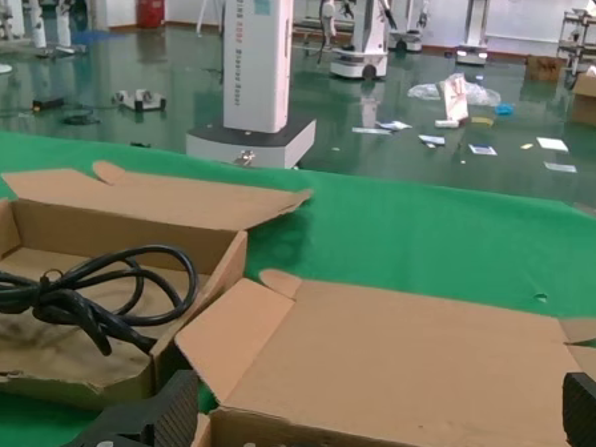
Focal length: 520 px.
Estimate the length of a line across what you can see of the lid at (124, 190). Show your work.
True size ≈ 30.6 cm
Endpoints: (3, 174), (284, 213)
Size in pixels = sqrt((284 - 3)^2 + (213 - 174)^2) = 284 px
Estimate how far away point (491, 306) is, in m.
0.487
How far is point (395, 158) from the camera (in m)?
3.322
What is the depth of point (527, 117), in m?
4.620
